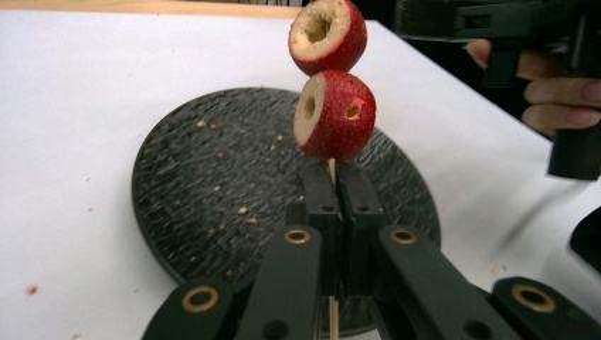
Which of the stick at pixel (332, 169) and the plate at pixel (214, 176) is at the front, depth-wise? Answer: the stick
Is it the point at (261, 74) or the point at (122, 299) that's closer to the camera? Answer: the point at (122, 299)
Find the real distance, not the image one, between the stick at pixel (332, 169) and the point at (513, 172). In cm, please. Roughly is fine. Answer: 32cm
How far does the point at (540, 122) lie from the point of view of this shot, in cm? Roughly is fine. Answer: 21cm
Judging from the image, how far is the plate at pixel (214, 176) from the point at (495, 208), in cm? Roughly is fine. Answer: 25cm
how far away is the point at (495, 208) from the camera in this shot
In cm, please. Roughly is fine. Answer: 28cm
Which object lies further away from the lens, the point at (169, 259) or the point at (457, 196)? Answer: the point at (457, 196)
